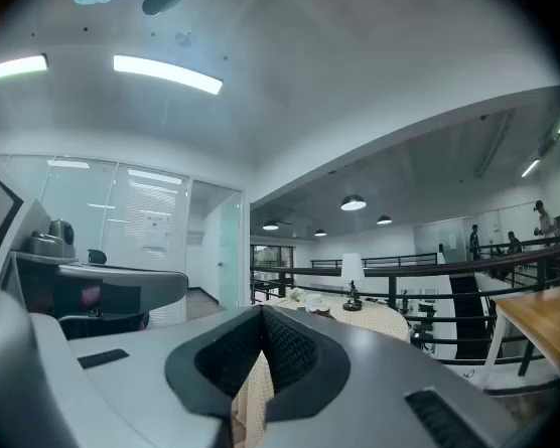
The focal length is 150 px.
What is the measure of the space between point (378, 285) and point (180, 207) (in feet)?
21.116

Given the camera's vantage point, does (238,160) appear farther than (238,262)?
Yes

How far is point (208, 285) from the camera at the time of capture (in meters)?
3.618

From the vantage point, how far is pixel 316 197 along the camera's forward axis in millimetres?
5037

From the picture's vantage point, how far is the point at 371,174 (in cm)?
374.7

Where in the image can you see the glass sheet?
(154, 228)

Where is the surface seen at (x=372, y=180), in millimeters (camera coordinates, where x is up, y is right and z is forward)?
(1262, 2666, 4019)

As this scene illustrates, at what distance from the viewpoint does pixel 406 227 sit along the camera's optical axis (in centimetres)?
456.3

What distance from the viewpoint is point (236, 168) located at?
8.416 ft

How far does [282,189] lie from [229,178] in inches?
38.03

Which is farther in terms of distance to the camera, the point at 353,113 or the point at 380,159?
the point at 380,159

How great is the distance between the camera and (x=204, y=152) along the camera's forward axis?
221.5 cm

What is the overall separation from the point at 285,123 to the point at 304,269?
2199 mm

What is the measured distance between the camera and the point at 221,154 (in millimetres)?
2402

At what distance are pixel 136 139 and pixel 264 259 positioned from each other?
5691mm

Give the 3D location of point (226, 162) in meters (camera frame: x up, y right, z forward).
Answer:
(1.083, -0.920, 2.447)

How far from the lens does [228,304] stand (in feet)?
7.931

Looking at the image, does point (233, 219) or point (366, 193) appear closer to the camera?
point (233, 219)
